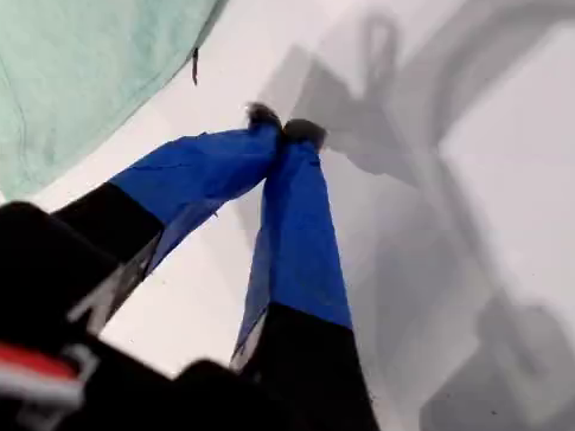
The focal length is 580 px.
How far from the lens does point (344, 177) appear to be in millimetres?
163

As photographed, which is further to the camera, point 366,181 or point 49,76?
point 49,76

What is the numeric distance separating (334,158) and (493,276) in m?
0.05

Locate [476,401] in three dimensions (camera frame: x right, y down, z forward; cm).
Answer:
(5.0, 5.0, 16.1)

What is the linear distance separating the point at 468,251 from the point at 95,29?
0.484ft

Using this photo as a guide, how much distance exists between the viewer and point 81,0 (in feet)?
0.67

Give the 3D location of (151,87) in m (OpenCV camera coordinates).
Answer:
(-0.047, -0.044, 0.197)

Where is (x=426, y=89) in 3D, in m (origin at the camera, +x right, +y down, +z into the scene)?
(0.034, -0.031, 0.144)

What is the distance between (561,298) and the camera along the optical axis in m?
0.14

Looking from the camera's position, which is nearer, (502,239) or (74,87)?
(502,239)

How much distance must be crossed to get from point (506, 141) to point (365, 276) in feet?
0.18

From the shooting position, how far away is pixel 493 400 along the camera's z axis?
6.20 inches

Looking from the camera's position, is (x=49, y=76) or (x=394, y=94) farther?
(x=49, y=76)

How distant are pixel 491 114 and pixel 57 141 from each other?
0.569 feet

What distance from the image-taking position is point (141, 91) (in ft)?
0.66

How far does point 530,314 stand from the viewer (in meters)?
0.15

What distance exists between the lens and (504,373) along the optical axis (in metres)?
0.15

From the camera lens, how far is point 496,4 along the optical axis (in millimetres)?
130

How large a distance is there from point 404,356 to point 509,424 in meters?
0.03

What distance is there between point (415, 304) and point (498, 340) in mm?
22

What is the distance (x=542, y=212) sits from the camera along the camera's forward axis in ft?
0.45
